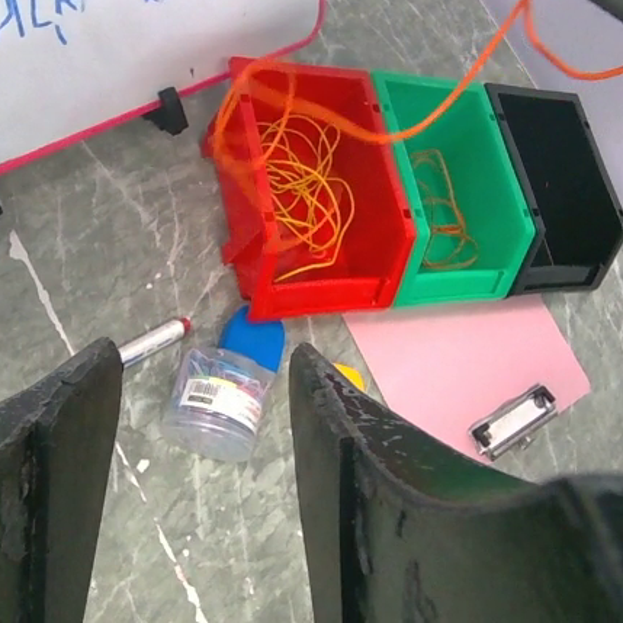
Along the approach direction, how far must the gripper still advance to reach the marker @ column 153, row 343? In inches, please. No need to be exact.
6
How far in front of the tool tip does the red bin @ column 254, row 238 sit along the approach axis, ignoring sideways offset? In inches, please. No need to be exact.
8
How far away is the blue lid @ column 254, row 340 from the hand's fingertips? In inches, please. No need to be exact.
11
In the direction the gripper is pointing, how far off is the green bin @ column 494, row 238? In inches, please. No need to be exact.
11
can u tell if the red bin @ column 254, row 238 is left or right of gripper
right
